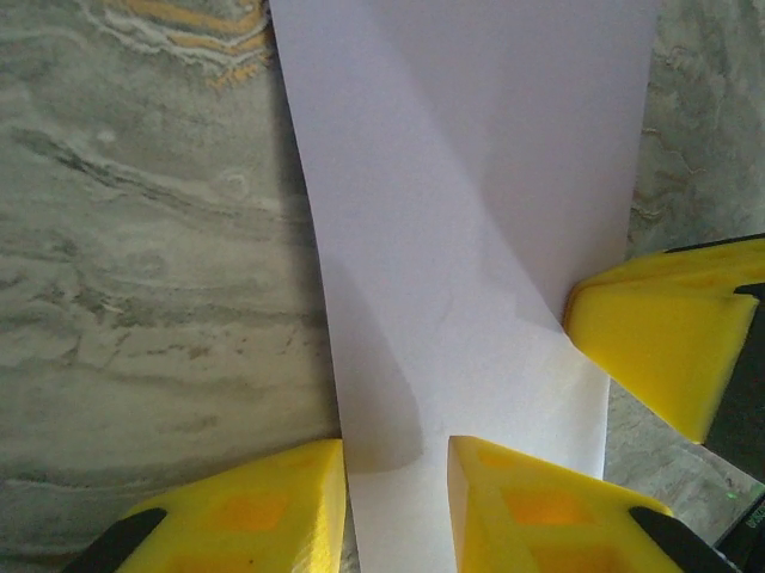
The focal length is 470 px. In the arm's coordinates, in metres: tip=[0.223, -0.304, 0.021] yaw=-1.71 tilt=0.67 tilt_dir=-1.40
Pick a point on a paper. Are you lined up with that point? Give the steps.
Paper: pixel (469, 130)
Spot straight below the gripper: (374, 447)
Error right in the picture: about 0.021 m
Error up in the picture: about 0.065 m
Picture right, in the arm's axes = (cos(yaw), sin(yaw)) = (cos(-1.71), sin(-1.71)) = (-0.139, -0.990)
Picture up, in the arm's axes = (-sin(yaw), cos(yaw)) = (0.990, -0.139)
Move = error right * picture right + error up * picture up = 0.021 * (-0.139, -0.990) + 0.065 * (0.990, -0.139) = (0.061, -0.030) m
Goal = tip + move = (0.223, -0.304) + (0.061, -0.030) = (0.284, -0.334) m
Length of the move = sqrt(0.061^2 + (-0.030)^2) = 0.068 m
Lined up (within 0.02 m)? 0.068 >= 0.02, so no
